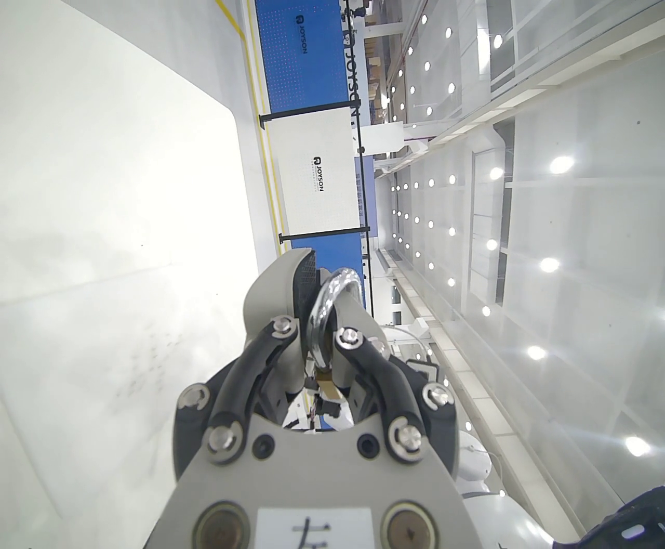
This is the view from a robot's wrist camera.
- Depth to pixel x=526, y=443, please. (in m)
- Along the camera's viewing axis, pixel x=526, y=443 is 7.03 m out.
- How far away from the viewer does pixel x=158, y=146 sit? (in m)
- Along the camera's viewing axis, pixel x=158, y=146 is 0.35 m out.
- Estimate the camera's range to pixel x=301, y=166. (in m)
- Looking through the camera, pixel x=301, y=166 is about 3.03 m away.
- How far back from the lens is pixel x=114, y=395? (in m)
- Judging by eye, pixel x=114, y=395 is 0.26 m from the camera.
- distance from camera to pixel x=508, y=433? (in m)
- Judging by eye, pixel x=508, y=433 is 7.19 m from the camera.
- How far from the camera would you say pixel x=551, y=191 is? (in m)
- Pixel x=551, y=191 lies at roughly 6.66 m from the camera.
- What's the z-distance of pixel x=539, y=51 from the camera? (in m)
- The range from the camera to pixel x=539, y=51 is 5.71 m.
